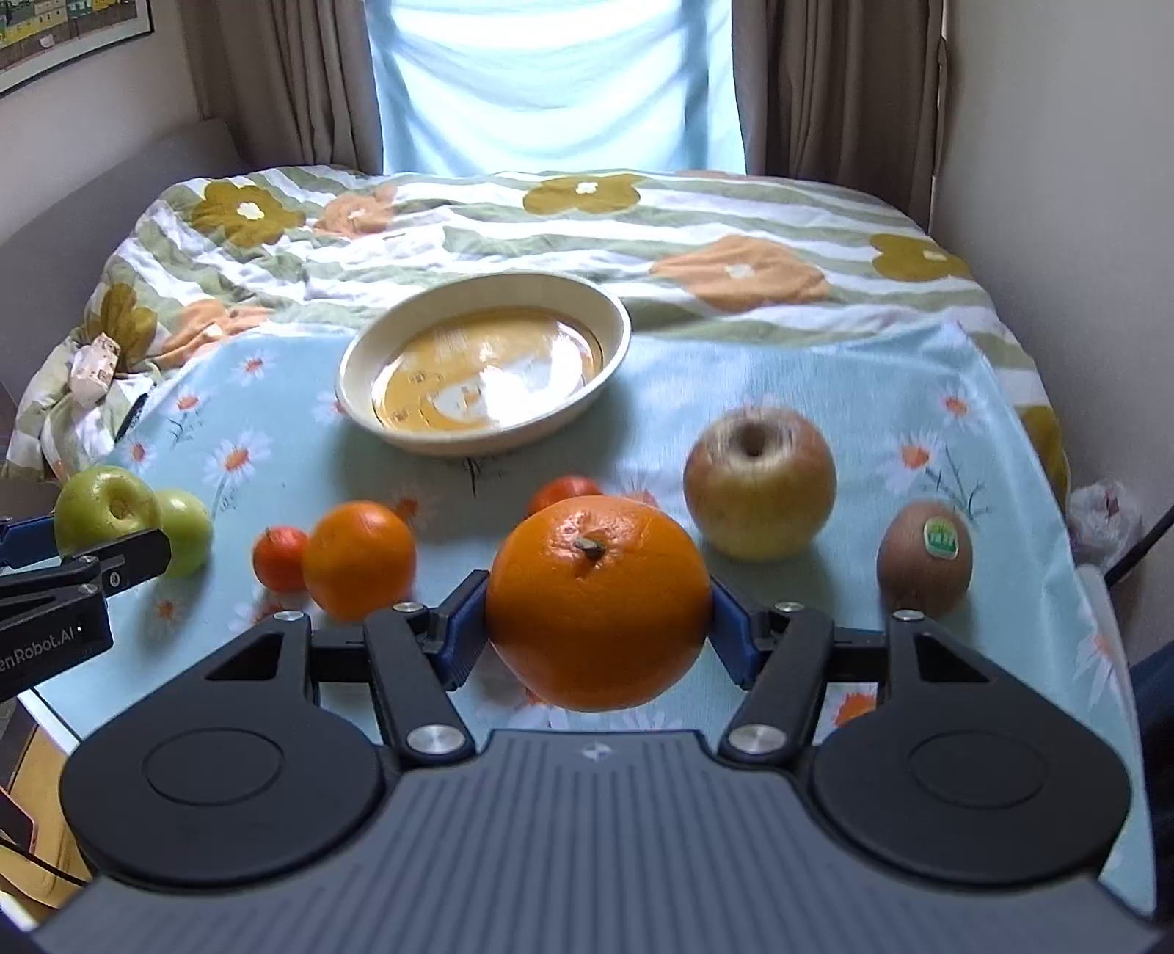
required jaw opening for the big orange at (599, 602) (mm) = 50
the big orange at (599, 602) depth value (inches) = 4.3
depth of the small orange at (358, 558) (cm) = 22.6
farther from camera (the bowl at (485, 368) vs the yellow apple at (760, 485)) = bowl
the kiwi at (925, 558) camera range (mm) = 211
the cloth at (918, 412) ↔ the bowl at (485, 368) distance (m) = 0.306
